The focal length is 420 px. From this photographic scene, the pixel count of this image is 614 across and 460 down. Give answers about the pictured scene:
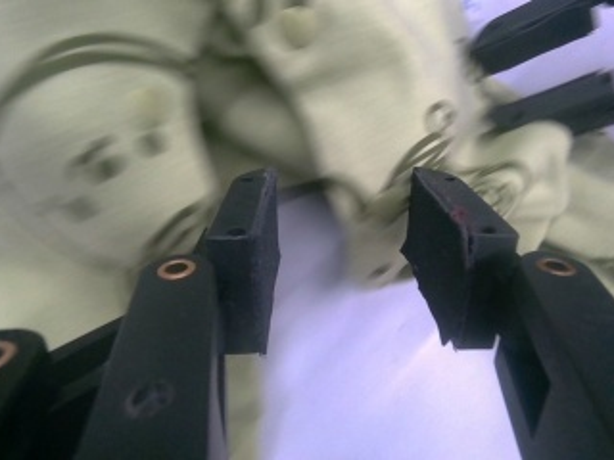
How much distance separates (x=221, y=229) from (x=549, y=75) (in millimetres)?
193

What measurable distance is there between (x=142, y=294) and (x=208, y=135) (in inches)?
2.89

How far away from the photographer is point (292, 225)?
6.12 inches

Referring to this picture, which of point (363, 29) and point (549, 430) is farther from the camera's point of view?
point (363, 29)

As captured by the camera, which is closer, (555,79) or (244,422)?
(244,422)

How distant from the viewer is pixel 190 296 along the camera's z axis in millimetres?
69

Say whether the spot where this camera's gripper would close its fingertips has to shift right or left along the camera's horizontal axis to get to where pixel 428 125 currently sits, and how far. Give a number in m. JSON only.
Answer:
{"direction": "right", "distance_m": 0.027}

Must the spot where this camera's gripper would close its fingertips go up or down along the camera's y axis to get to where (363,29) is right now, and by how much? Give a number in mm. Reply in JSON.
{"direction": "up", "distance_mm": 45}

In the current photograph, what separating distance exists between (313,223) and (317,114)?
0.056m

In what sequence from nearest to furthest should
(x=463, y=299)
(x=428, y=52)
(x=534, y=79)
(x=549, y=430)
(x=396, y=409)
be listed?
(x=549, y=430) < (x=463, y=299) < (x=428, y=52) < (x=396, y=409) < (x=534, y=79)

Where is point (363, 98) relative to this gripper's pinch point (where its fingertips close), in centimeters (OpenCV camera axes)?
(0.7, -3.2, 0.9)

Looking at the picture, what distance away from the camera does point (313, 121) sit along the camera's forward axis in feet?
0.355

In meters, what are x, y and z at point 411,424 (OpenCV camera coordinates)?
(0.037, 0.069, 0.145)

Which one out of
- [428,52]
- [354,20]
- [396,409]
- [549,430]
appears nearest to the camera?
[549,430]

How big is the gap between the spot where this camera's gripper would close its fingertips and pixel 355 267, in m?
0.032

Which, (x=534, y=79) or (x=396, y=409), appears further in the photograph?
(x=534, y=79)

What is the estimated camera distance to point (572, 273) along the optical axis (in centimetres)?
7.1

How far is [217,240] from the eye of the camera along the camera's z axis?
7.9 centimetres

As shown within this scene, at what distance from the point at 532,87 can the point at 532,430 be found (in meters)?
0.178

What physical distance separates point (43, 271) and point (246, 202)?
0.229 ft

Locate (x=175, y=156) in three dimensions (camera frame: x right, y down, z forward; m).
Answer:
(-0.032, -0.018, 0.104)

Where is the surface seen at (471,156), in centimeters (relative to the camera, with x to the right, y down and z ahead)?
(5.4, -2.4, 13.4)

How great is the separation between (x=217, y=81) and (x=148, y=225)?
4.3 cm

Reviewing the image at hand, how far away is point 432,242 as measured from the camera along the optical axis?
95 millimetres

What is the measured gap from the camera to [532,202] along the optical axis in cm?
12.5

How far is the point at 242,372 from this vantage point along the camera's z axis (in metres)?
0.138

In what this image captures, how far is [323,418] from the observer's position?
5.53 inches
